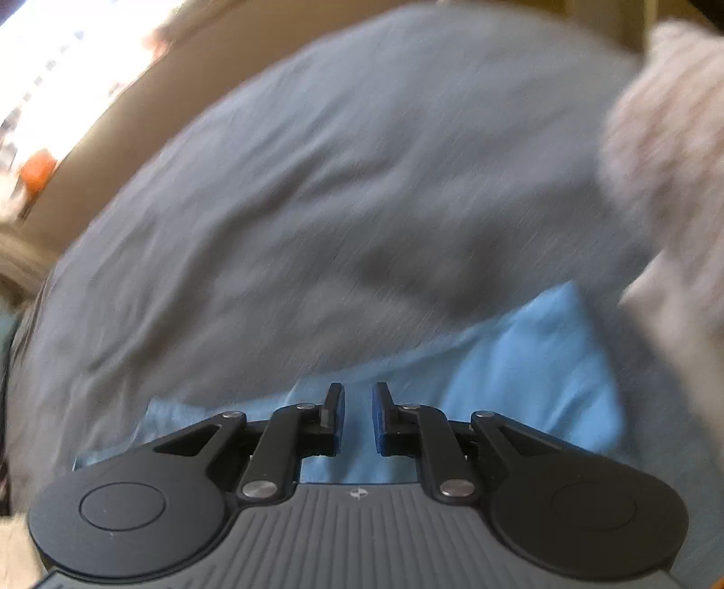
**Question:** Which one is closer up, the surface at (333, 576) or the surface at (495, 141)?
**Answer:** surface at (333, 576)

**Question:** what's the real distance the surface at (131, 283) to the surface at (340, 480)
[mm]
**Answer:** 353

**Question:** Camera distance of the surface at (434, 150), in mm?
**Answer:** 248

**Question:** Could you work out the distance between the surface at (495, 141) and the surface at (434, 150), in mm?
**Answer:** 51

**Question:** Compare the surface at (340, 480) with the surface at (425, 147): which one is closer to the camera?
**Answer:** surface at (340, 480)

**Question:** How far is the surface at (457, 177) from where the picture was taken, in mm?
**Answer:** 228

